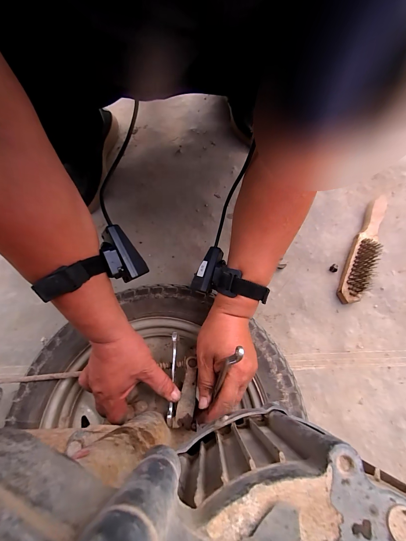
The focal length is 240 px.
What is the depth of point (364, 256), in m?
0.478
